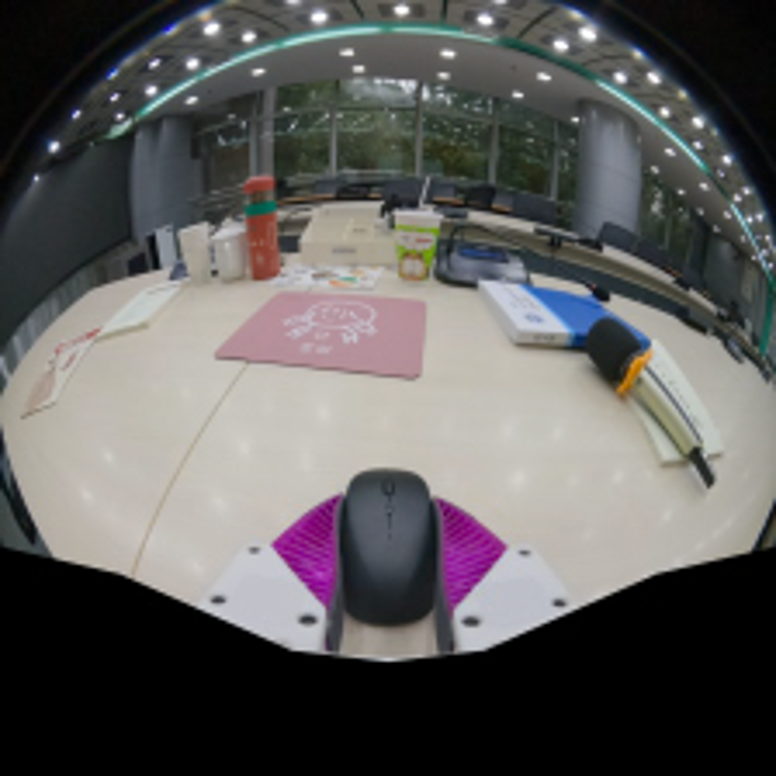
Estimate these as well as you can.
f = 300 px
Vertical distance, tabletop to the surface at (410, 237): 93 mm
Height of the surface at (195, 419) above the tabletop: 0 mm
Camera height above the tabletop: 191 mm
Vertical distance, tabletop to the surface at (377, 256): 25 mm
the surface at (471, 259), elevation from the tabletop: 43 mm
